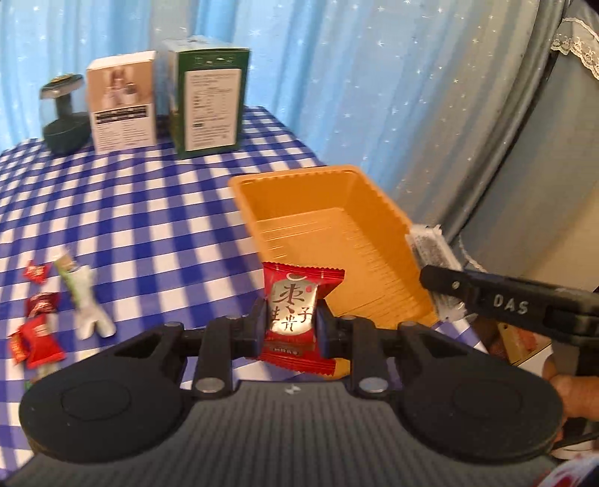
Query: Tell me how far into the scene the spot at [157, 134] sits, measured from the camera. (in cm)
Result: 53.2
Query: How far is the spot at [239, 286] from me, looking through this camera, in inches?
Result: 12.6
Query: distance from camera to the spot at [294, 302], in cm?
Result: 13.5
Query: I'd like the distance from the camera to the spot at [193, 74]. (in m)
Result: 0.374
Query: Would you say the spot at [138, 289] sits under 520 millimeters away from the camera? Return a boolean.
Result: True
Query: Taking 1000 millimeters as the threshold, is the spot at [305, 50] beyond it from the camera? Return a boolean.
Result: False
